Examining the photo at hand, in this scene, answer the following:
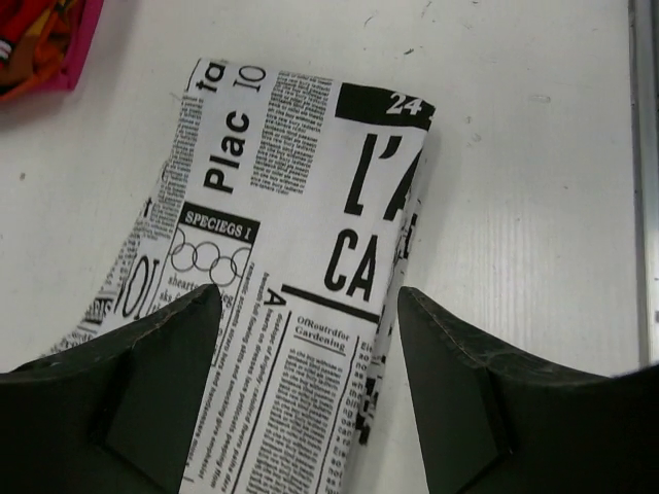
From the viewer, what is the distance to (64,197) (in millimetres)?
340

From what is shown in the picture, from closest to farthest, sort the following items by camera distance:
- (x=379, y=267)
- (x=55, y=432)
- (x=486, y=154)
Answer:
(x=55, y=432), (x=379, y=267), (x=486, y=154)

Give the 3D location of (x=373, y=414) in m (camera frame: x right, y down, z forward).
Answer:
(0.033, 0.105, 0.258)

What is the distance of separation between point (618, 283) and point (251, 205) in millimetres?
240

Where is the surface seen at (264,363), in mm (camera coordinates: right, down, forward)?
(-36, 71, 256)

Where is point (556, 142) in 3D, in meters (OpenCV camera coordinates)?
(0.162, -0.075, 0.277)

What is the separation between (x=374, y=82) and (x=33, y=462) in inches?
12.25

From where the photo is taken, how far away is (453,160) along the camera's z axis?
287 mm

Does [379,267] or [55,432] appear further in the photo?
[379,267]

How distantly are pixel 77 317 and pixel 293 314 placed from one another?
181 mm

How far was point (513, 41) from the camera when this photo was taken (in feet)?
0.98

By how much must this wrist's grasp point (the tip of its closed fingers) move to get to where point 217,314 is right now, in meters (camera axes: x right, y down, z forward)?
(-0.033, 0.007, 0.002)

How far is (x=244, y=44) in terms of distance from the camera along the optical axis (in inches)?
13.46

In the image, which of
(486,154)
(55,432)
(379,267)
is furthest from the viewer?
(486,154)

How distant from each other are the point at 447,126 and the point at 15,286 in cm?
36.5

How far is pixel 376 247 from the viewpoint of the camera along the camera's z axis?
0.25 m

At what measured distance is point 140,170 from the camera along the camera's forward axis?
1.090 feet

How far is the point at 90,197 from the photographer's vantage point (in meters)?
0.34

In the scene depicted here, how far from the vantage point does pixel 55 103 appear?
36.5 centimetres

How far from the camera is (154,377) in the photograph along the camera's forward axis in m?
0.10

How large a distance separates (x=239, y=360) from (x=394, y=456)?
0.376 ft

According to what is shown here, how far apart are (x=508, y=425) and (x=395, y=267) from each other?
217 millimetres

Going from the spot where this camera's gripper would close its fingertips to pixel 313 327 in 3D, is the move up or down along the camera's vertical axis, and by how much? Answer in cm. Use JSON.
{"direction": "down", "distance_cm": 3.1}

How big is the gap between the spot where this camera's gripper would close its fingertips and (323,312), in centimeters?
10.6

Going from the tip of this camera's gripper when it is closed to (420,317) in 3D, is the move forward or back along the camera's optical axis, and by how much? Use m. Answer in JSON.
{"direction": "back", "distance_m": 0.035}

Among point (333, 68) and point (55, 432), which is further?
point (333, 68)

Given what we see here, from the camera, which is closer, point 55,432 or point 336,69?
point 55,432
